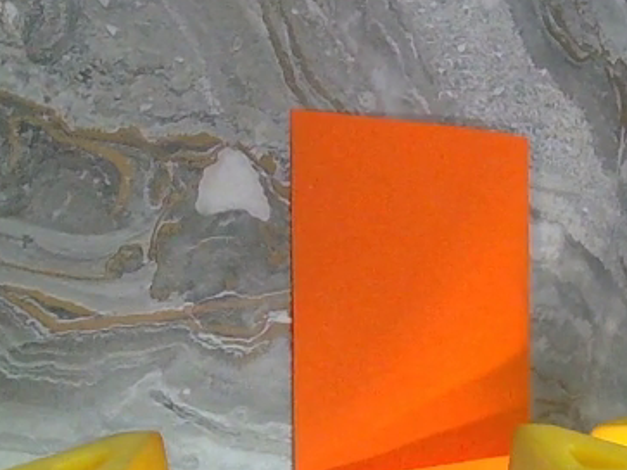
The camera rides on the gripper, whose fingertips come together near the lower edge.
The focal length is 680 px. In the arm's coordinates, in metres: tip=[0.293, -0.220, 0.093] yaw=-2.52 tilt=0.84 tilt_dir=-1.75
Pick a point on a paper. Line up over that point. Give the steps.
Paper: pixel (411, 296)
Spot straight below the gripper: (118, 391)
Error right in the picture ≈ 0.092 m
Error up in the picture ≈ 0.020 m
Picture right, in the arm's axes = (cos(yaw), sin(yaw)) = (cos(-2.52), sin(-2.52)) = (-0.813, -0.582)
Picture up, in the arm's axes = (-sin(yaw), cos(yaw)) = (0.582, -0.813)
Move = error right × picture right + error up × picture up = 0.092 × (-0.813, -0.582) + 0.020 × (0.582, -0.813) = (-0.063, -0.070) m
Goal = tip + move = (0.293, -0.220) + (-0.063, -0.070) = (0.230, -0.290) m
Length of the move = √((-0.063)² + (-0.070)²) = 0.094 m
Lined up before moving (within 0.02 m)? 0.094 ≥ 0.02, so no
